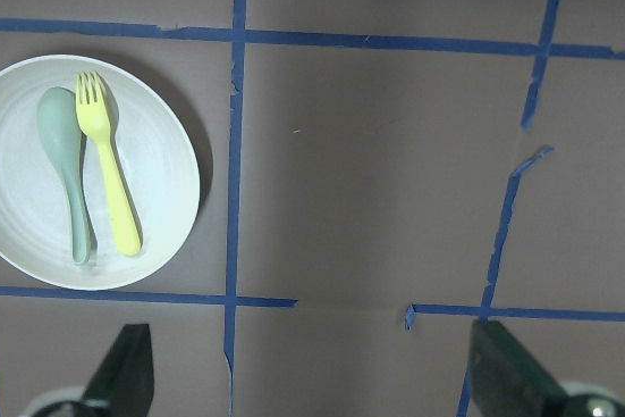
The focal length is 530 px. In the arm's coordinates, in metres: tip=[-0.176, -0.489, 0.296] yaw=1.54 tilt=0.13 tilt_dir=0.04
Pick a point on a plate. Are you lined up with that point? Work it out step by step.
Plate: pixel (1, 184)
Where the gripper would land: (289, 133)
Error right in the image ≈ -0.243 m
Error up in the image ≈ -0.035 m
Image right, in the arm's axes = (cos(yaw), sin(yaw)) = (cos(1.54), sin(1.54)) = (0.031, 1.000)
Image up, in the arm's axes = (-sin(yaw), cos(yaw)) = (-1.000, 0.031)
Move = error right × image right + error up × image up = -0.243 × (0.031, 1.000) + (-0.035) × (-1.000, 0.031) = (0.027, -0.244) m
Goal = tip + move = (-0.176, -0.489) + (0.027, -0.244) = (-0.149, -0.733) m
Distance to move = √(0.027² + (-0.244)²) = 0.245 m
Lined up (within 0.02 m)? 0.245 ≥ 0.02, so no
